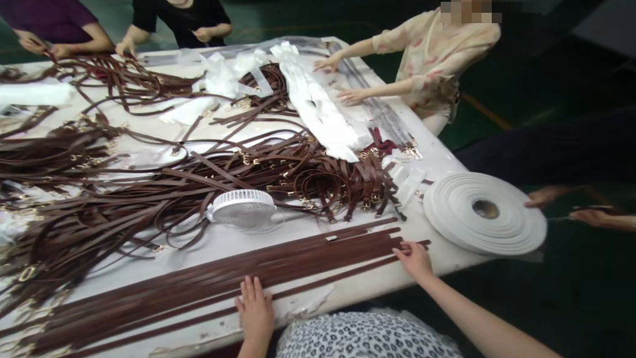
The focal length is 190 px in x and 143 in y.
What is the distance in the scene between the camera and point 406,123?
961 mm

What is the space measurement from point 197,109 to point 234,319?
113.1 cm

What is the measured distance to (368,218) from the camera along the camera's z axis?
2.209 ft

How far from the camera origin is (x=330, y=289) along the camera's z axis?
514 mm

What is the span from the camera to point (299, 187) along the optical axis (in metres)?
0.647

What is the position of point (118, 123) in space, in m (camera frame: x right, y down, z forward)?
(-0.952, -0.351, 0.929)

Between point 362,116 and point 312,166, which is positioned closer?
point 312,166

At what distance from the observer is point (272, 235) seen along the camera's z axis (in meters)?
0.627

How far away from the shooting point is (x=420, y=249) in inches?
20.78

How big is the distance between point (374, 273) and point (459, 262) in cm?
30.2

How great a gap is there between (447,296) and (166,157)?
1.082 m

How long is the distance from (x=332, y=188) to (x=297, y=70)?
0.947m

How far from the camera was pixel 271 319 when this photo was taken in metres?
0.436

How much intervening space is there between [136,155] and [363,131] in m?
0.993

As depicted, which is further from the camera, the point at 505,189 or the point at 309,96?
the point at 309,96

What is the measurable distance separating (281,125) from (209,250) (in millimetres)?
735

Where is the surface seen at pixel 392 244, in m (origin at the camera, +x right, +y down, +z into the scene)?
(0.247, 0.297, 0.628)

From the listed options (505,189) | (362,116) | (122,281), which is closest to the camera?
(122,281)

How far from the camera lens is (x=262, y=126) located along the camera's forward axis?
912 mm

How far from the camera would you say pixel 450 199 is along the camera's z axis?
0.676m

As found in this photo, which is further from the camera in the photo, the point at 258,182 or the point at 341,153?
the point at 341,153

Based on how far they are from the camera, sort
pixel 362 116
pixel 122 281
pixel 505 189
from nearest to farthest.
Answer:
pixel 122 281 → pixel 505 189 → pixel 362 116

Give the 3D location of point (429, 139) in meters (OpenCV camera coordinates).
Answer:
(0.515, -0.238, 0.920)
